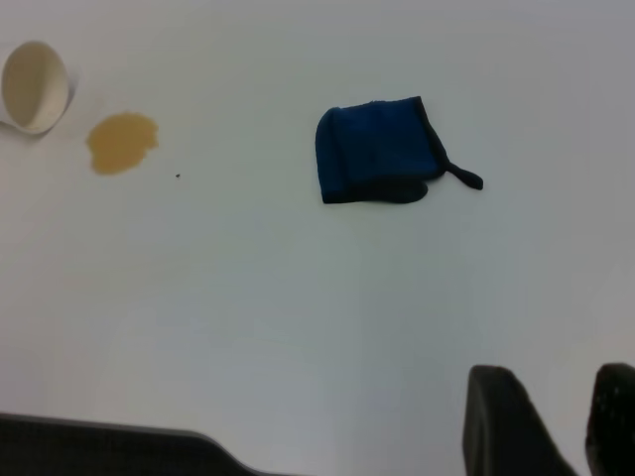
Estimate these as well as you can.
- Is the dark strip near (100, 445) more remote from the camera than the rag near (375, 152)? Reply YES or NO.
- NO
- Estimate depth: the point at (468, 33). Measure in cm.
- 71.1 cm.
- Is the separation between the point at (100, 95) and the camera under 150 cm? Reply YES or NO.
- YES
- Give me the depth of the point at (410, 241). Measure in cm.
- Roughly 55.6 cm from the viewpoint.
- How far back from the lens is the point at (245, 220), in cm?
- Maybe 56.9 cm.
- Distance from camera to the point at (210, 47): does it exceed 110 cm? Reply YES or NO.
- NO
